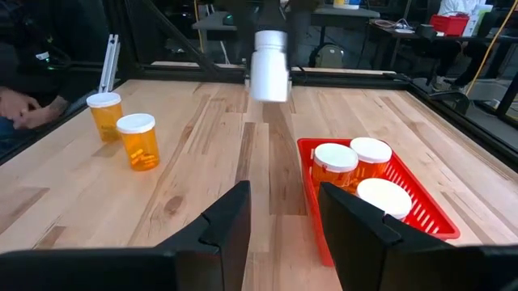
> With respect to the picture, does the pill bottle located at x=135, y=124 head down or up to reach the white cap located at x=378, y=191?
down
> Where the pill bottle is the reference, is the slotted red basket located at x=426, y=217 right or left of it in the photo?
right
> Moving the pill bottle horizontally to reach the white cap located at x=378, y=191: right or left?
right
